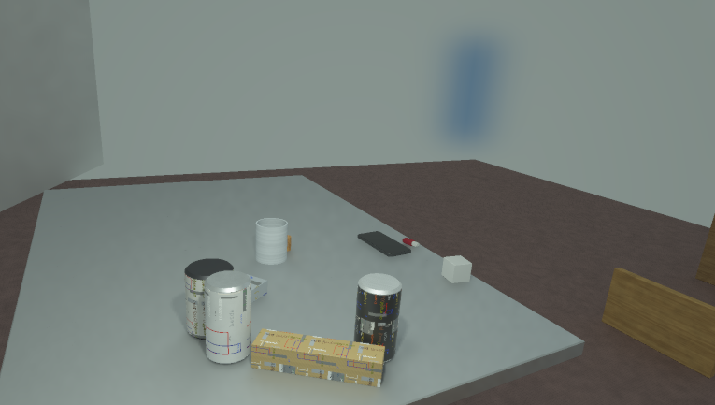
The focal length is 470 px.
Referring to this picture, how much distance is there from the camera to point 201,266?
74.0 centimetres

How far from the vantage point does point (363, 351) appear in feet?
2.198

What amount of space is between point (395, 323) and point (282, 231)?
1.319ft

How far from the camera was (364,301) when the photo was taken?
2.250 ft

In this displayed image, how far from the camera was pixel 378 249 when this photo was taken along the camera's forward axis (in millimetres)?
1139

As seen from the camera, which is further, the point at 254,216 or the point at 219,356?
the point at 254,216

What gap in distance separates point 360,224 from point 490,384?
0.679m

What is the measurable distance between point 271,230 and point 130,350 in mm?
377

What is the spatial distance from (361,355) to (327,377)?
0.190ft

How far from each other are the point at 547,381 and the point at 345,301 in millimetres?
1517

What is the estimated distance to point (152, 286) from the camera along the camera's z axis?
89.3 centimetres

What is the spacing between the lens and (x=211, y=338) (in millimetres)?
672

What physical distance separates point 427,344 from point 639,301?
6.780 feet

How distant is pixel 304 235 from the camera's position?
1211 millimetres

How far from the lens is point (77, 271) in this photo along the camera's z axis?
36.64 inches

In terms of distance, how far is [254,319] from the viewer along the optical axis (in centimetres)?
80.6

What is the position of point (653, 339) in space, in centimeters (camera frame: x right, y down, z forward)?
(145.0, 67.0, 231.2)

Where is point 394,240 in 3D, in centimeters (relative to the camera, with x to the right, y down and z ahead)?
(9.4, 9.8, 119.3)

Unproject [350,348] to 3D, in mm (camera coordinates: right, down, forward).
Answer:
(-10, 209, 675)

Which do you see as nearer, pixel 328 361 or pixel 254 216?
pixel 328 361
